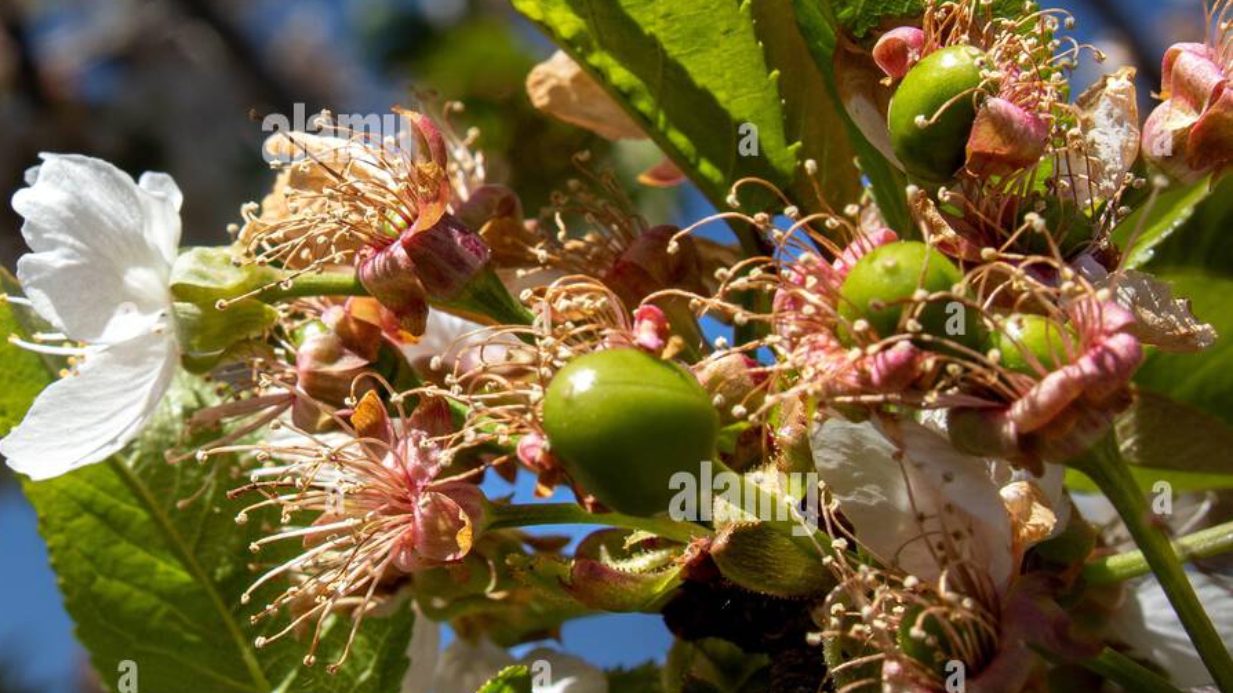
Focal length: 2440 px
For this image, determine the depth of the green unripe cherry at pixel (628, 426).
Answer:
15 cm
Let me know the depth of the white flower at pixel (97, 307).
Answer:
17 cm
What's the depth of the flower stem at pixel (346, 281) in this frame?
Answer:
17 cm
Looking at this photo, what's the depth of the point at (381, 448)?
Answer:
16 cm
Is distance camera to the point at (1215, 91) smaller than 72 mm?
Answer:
no
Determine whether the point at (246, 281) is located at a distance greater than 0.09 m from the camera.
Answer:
yes
